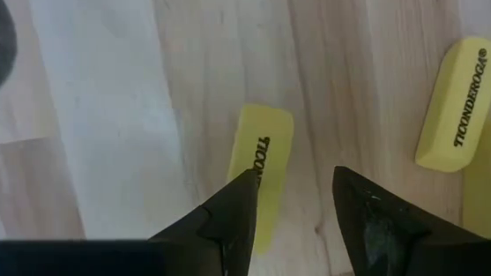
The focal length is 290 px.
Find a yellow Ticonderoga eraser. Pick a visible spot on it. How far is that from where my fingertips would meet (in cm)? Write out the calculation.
Where the fingertips would meet: pixel (299, 178), depth ≈ 11.0 cm
Yellow Ticonderoga eraser: pixel (471, 65), depth ≈ 12.4 cm
Forward = object depth − fingertip depth = 12.4 − 11.0 = 1.4 cm
Right of the fingertips ≈ 7.7 cm
Down from the fingertips ≈ -4.7 cm
Total distance = √(forward² + right² + down²) = √(1.4² + 7.7² + (-4.7)²) = 9.1 cm
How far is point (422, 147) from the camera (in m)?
0.129
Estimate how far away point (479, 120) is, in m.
0.125
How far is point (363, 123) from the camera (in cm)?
12.8
